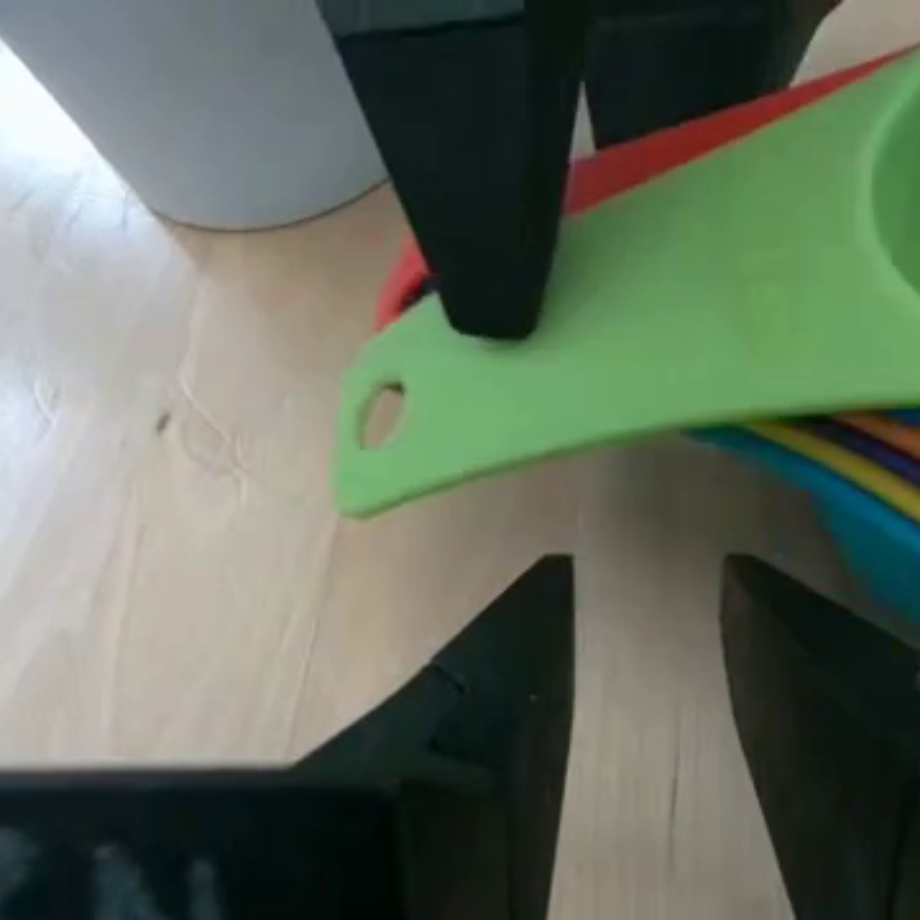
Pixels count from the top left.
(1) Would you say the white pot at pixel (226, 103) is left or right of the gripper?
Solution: left
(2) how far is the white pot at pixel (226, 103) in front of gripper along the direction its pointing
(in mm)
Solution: approximately 84 mm
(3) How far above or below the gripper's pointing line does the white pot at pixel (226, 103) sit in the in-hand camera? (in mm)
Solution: up: 65 mm
